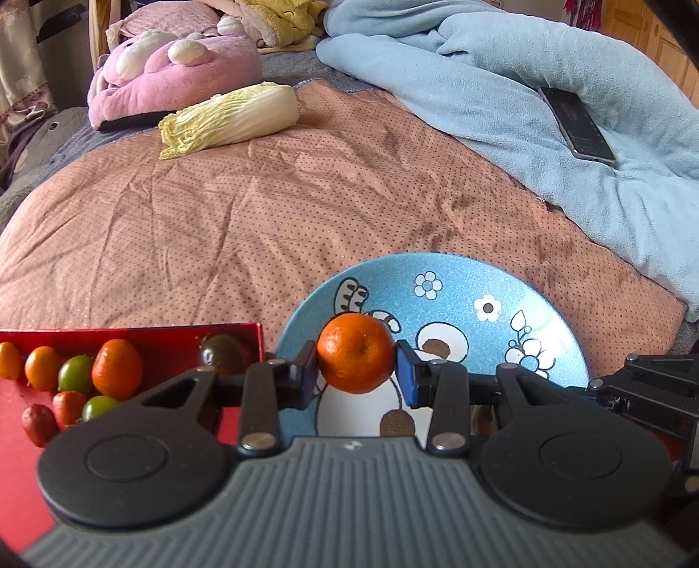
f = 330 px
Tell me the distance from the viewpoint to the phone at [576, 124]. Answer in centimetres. 35.1
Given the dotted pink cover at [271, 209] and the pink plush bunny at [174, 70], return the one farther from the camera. pink plush bunny
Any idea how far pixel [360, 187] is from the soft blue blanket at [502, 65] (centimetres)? 34.6
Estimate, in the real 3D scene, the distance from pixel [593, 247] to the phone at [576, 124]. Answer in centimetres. 20.2
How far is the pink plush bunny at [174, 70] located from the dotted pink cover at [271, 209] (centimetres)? 36.7
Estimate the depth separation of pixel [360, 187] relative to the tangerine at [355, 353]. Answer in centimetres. 20.1
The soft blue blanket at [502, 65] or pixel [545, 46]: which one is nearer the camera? pixel [545, 46]
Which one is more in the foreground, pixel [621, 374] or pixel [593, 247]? pixel [621, 374]
